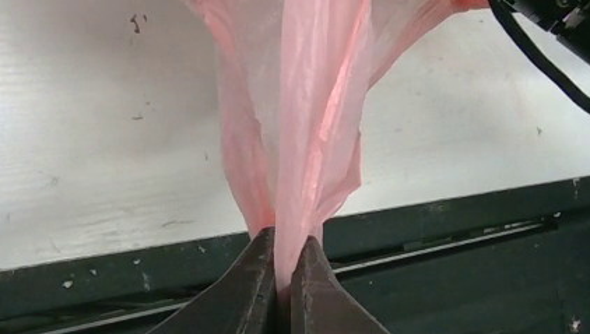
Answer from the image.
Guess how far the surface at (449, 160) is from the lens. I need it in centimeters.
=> 38.4cm.
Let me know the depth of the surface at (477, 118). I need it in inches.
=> 15.4in.
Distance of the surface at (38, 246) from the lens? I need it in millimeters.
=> 279mm.
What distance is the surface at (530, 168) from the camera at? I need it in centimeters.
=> 41.9cm.
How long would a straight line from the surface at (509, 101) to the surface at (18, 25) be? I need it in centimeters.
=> 29.9cm.
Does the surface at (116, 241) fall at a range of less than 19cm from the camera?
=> No.
